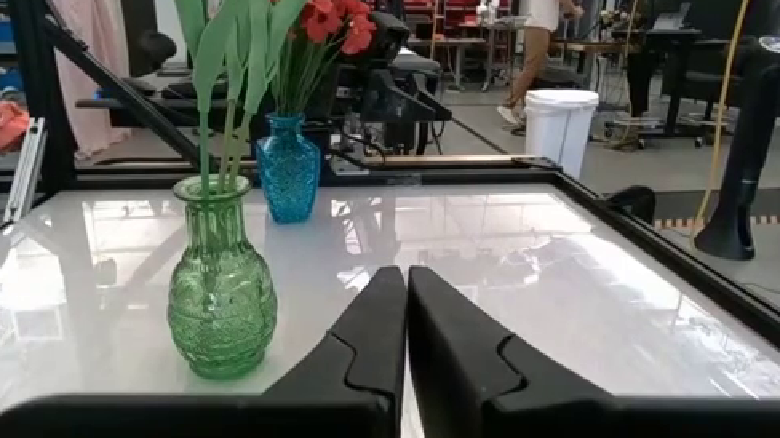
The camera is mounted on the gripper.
Dragging both straight at the camera, does the small blue vase at <288, 152> reach it before the green vase at <219, 286>?
A. no
B. yes
Answer: A. no
Scanning this image left to right, as in English, would you reach the green vase at <219, 286> after or before the centre?
A. after
B. before
Answer: B. before
If depth is the z coordinate along the optical axis, pointing away from the lens, is the depth of the green vase at <219, 286> higher than that of the small blue vase at <288, 152>?
A. yes
B. no
Answer: B. no
